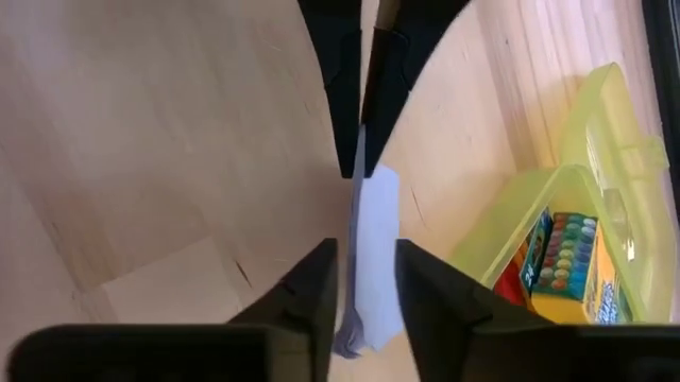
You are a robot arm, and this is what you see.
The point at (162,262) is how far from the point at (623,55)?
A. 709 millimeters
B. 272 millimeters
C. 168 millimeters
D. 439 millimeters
D. 439 millimeters
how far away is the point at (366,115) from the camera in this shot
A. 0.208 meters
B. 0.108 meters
B. 0.108 meters
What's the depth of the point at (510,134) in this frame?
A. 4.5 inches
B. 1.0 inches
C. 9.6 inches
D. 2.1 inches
C. 9.6 inches
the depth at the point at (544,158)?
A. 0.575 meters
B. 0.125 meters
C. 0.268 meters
C. 0.268 meters
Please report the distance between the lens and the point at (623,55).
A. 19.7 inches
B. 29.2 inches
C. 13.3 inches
C. 13.3 inches
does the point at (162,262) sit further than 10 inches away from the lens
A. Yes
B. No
B. No
